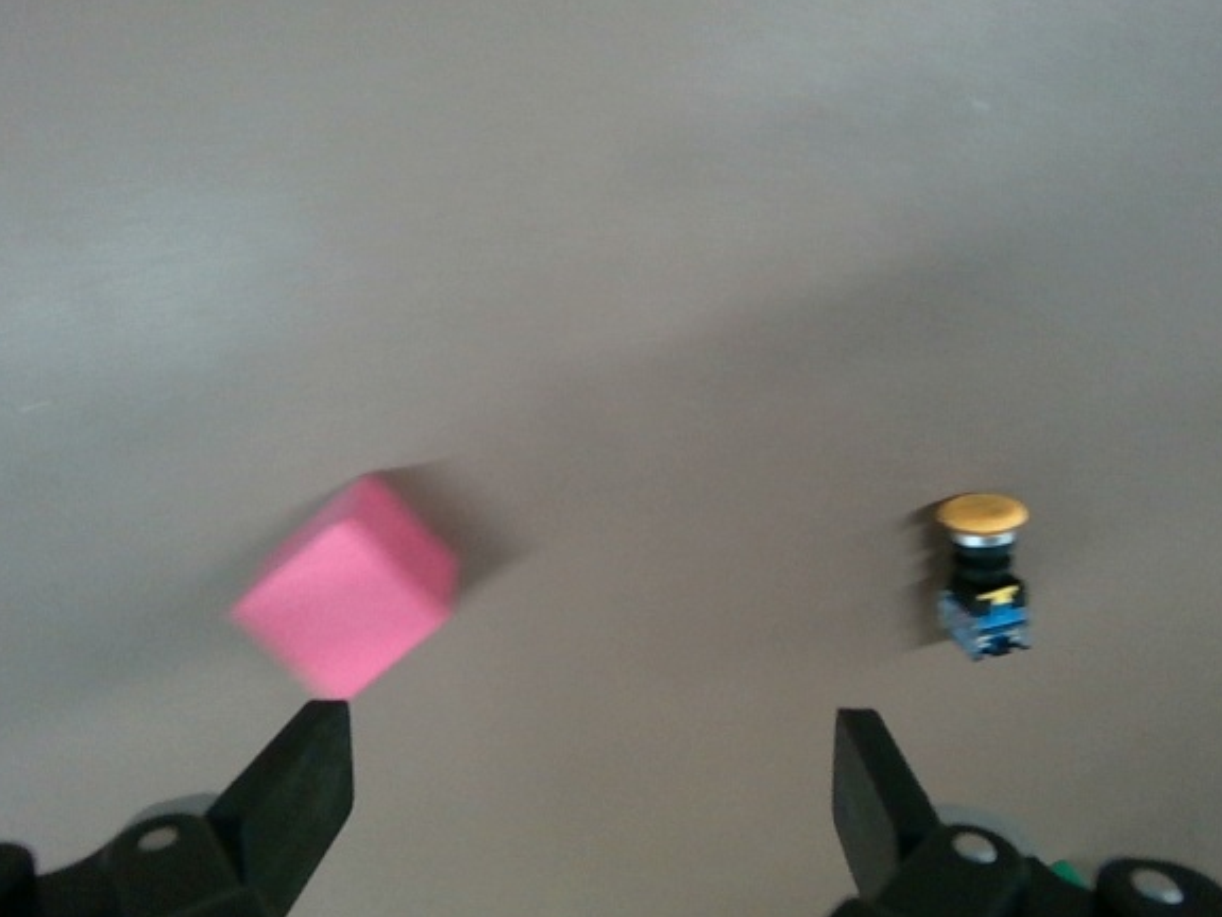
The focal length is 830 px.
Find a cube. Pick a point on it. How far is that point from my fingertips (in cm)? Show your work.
Where the fingertips would meet: at (593, 753), depth ≈ 16.4 cm
Cube: at (357, 586), depth ≈ 32.3 cm
Ahead = object depth − fingertip depth = 32.3 − 16.4 = 15.9 cm
Right of the fingertips ≈ -10.3 cm
Down from the fingertips ≈ -0.5 cm
Straight-line distance = √(ahead² + right² + down²) = √(15.9² + (-10.3)² + (-0.5)²) = 19.0 cm
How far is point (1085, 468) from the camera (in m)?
0.428
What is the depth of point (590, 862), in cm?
44.7
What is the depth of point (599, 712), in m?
0.422
